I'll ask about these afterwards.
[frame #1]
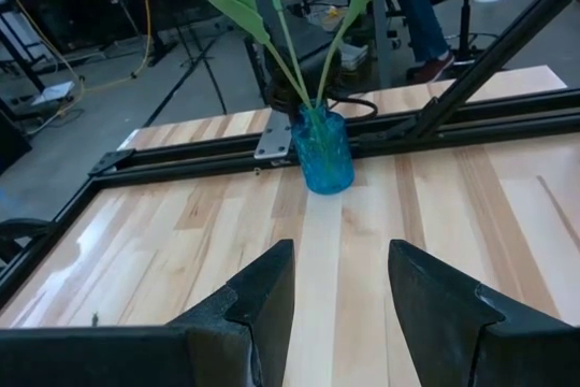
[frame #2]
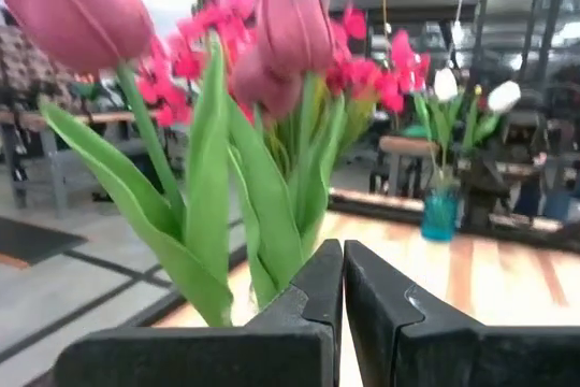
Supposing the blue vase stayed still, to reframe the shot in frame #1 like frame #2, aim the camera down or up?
up
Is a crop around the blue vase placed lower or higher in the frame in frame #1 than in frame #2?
higher
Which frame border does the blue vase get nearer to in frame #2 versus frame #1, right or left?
right
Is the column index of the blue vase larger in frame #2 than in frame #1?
yes
